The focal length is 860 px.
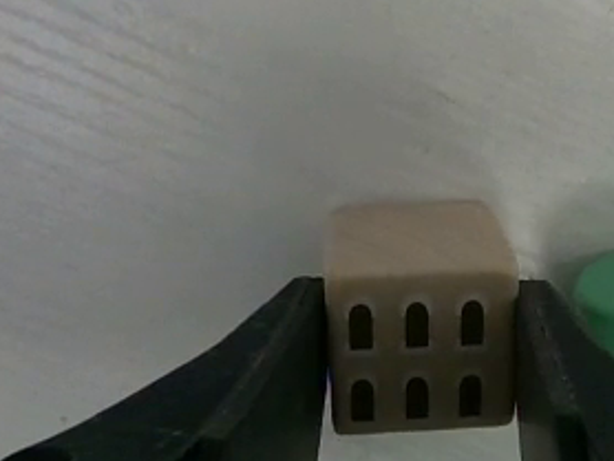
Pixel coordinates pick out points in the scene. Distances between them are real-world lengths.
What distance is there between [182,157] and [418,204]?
0.041 m

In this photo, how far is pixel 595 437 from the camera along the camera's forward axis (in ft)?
0.249

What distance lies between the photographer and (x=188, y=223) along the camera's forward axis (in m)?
0.156

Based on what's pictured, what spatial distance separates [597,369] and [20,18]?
104 mm

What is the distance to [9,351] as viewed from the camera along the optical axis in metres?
0.165

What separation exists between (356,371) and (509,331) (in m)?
0.025

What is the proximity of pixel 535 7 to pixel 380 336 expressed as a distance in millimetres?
61

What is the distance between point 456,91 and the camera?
14.6 centimetres

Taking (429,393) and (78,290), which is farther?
(78,290)

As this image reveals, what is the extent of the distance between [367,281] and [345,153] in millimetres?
29

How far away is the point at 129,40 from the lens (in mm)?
145

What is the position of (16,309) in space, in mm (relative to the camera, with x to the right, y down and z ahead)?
(-50, 14, 162)

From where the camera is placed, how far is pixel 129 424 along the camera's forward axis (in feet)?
0.295

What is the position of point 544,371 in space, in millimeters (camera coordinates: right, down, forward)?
(28, 17, 99)

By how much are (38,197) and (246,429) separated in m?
0.074

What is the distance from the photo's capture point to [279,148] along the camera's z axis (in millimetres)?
150

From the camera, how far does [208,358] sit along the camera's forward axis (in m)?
0.111

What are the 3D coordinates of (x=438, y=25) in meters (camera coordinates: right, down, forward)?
(0.022, -0.035, 0.142)

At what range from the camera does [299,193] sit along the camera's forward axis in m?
0.153

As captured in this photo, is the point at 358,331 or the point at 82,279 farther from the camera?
the point at 82,279

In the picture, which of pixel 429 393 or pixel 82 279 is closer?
pixel 429 393
